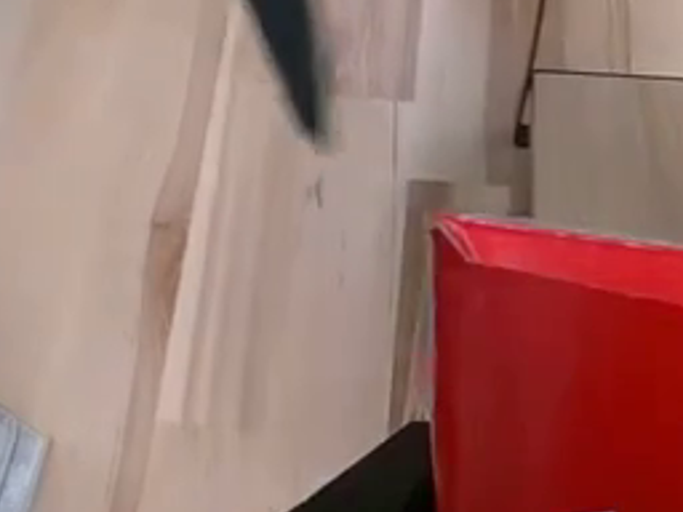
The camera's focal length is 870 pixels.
- Can you measure pixel (129, 76) to pixel (633, 209), in cm? Just the number.
= 23.1
- Is the distance from the camera to pixel (172, 361) greater than the distance to pixel (470, 1)? (Y/N)
= N.
- how far away is pixel (129, 76) from the camera in this shot
I need it in cm. Just the number.
= 41.2
- Along the viewing direction, how far away is pixel (393, 364), in cm? Just the number.
= 34.5
- Taking depth into account, what's the distance between pixel (470, 1) and pixel (393, 364), in cm? Just the number.
= 18.5
